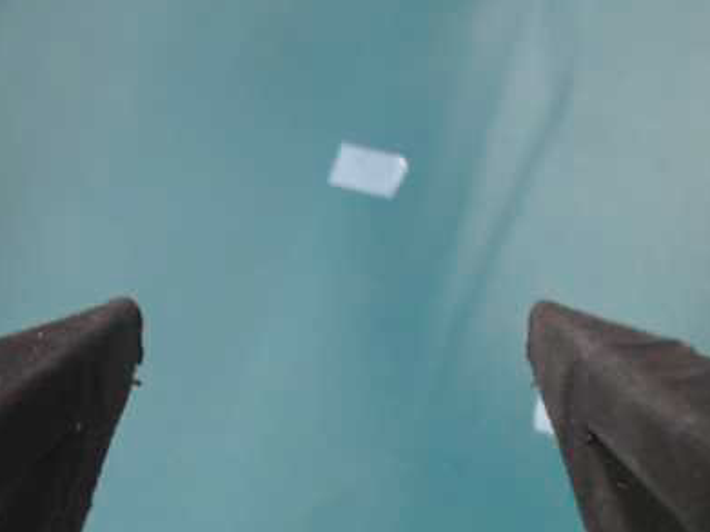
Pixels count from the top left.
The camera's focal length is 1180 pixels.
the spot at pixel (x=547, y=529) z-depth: 16.7 inches
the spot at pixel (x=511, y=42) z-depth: 19.3 inches
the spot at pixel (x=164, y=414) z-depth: 16.0 inches
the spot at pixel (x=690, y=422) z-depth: 4.1 inches
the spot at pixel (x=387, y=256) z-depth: 17.5 inches
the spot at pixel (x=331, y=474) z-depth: 16.3 inches
